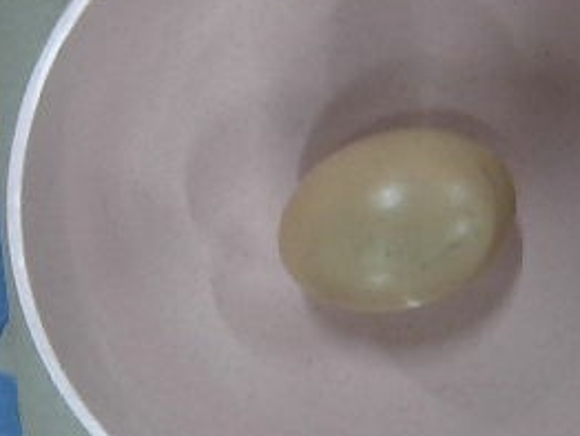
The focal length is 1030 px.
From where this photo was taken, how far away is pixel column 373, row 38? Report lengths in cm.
around 25.5 cm
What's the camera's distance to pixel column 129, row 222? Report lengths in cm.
around 24.8 cm
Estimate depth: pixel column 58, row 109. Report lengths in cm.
around 21.2 cm
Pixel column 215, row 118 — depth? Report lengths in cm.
around 25.9 cm
